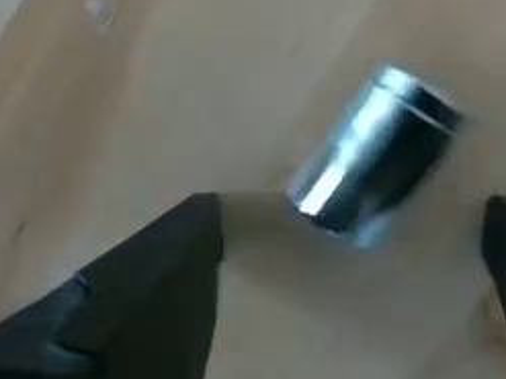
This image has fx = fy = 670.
Query: Give me the width of the small silver socket at pixel x=369, y=148, please. Report lengths in cm.
Result: around 1.5 cm
Query: the depth at the small silver socket at pixel x=369, y=148? Report lengths in cm.
Result: around 10.0 cm
Query: real length of the small silver socket at pixel x=369, y=148? Report lengths in cm.
Result: around 2.7 cm
